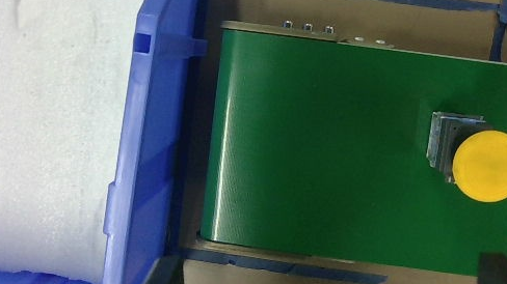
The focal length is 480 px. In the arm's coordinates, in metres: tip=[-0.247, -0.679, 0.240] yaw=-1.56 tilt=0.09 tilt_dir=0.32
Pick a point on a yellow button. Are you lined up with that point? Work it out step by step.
Yellow button: pixel (488, 166)
Where the gripper would land: (316, 170)
Error right in the picture ~ 0.092 m
Error up in the picture ~ 0.013 m
Picture right, in the arm's axes = (cos(yaw), sin(yaw)) = (cos(-1.56), sin(-1.56)) = (0.011, -1.000)
Picture up, in the arm's axes = (-sin(yaw), cos(yaw)) = (1.000, 0.011)
Move = error right * picture right + error up * picture up = 0.092 * (0.011, -1.000) + 0.013 * (1.000, 0.011) = (0.014, -0.092) m
Target = tip + move = (-0.247, -0.679) + (0.014, -0.092) = (-0.233, -0.771) m
Distance to move = sqrt(0.014**2 + (-0.092)**2) = 0.093 m
Lined up (within 0.02 m)? 0.093 >= 0.02, so no
